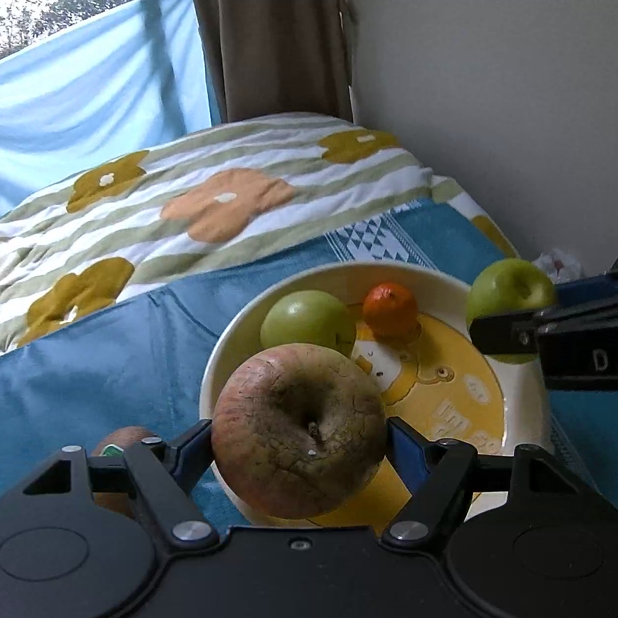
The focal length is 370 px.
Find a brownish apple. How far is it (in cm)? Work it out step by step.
Location: (300, 419)
Edges: (233, 490), (361, 371)
Size in the image = sqrt((361 - 233)^2 + (490 - 371)^2) = 175 px
True size: about 6.3 cm
Depth = focal length * true size / size in the image = 370 * 6.3 / 175 = 13.3 cm
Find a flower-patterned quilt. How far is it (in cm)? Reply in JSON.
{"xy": [239, 192], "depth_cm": 76.4}
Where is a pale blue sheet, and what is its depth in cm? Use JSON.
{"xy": [114, 85], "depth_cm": 101.0}
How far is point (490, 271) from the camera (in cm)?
16.1
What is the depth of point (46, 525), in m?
0.05
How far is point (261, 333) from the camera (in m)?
0.22
